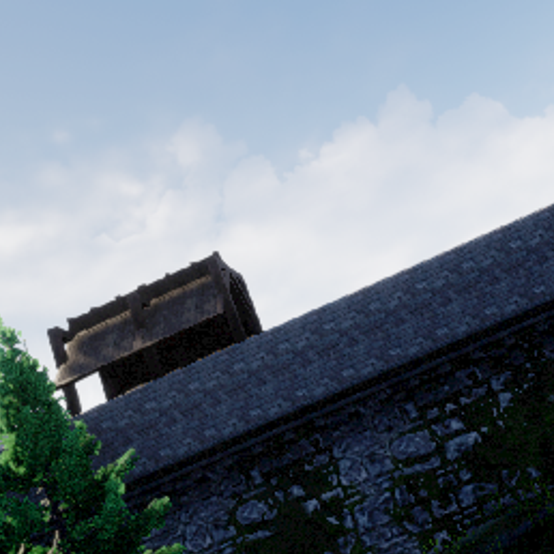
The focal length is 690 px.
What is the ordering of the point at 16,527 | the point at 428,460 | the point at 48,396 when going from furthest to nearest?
the point at 428,460 > the point at 48,396 > the point at 16,527

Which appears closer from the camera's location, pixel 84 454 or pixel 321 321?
pixel 84 454

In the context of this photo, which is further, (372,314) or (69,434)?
(372,314)

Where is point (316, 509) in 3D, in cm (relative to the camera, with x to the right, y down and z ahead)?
(124, 671, 2006)

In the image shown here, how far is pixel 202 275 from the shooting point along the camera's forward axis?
24.5 meters

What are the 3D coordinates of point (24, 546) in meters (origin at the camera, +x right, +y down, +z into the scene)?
(-5.19, 5.62, 15.03)

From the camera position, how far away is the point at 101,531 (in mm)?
13370

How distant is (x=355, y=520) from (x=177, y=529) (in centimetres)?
538

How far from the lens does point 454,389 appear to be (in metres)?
19.5

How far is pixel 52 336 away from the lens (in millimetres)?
23994

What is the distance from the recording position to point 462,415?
19.5 m

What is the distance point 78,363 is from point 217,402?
5296mm

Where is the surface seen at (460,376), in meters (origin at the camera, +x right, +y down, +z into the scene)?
(5.42, 2.91, 19.77)

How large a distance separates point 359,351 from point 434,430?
3.11m

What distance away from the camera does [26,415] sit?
13850 millimetres

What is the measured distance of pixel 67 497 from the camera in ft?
48.0

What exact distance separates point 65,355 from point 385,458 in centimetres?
1128

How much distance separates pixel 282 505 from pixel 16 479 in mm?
8663

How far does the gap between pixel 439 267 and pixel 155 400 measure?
376 inches

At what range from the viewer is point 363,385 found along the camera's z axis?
65.6 ft

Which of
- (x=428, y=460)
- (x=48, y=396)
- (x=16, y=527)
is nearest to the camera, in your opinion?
(x=16, y=527)

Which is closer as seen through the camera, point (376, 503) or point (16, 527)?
point (16, 527)

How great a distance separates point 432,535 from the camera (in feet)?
62.6
